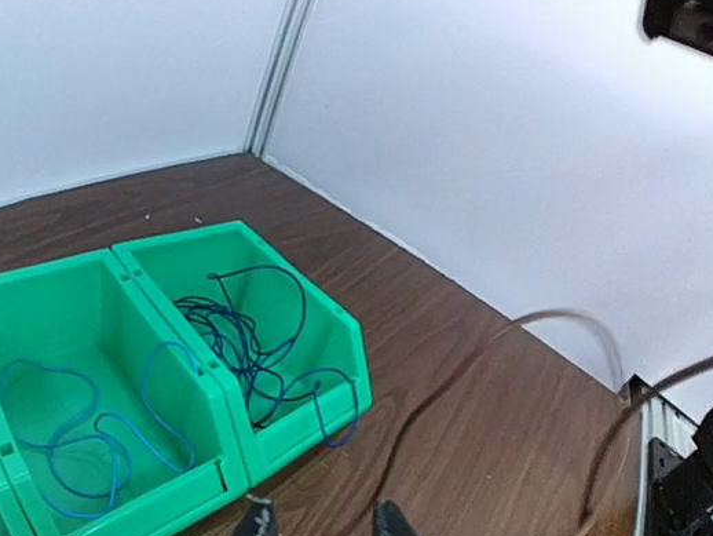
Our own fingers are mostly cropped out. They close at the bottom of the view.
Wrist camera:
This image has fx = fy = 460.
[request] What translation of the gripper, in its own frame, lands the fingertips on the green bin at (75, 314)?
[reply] 17.7 centimetres to the left, then 5.7 centimetres down, then 19.6 centimetres forward
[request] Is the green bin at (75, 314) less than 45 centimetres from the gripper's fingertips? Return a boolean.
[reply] true
